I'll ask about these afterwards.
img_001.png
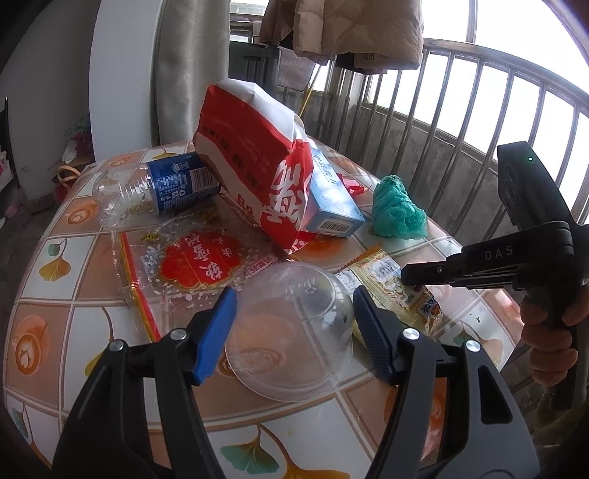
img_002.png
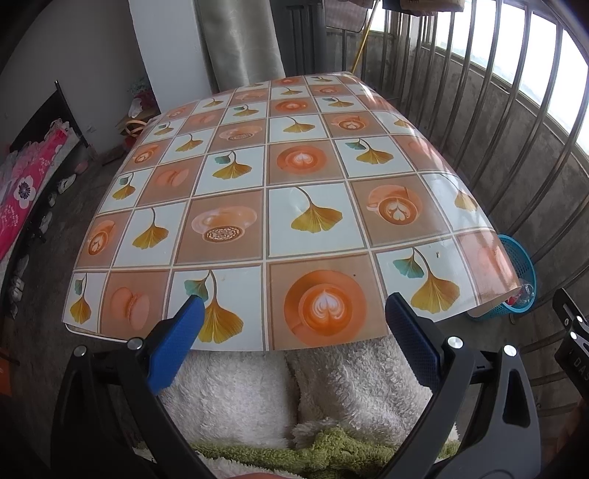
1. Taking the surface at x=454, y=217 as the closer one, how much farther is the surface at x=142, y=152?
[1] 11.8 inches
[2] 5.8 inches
2
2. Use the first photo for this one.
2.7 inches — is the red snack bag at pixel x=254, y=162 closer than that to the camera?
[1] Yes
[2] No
2
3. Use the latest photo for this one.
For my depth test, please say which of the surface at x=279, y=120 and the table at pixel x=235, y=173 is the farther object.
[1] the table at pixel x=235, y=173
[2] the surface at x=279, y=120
2
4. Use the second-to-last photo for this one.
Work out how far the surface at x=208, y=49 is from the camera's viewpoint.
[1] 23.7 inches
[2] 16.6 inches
1
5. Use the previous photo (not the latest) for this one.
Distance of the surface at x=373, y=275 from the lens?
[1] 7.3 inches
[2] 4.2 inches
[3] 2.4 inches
1
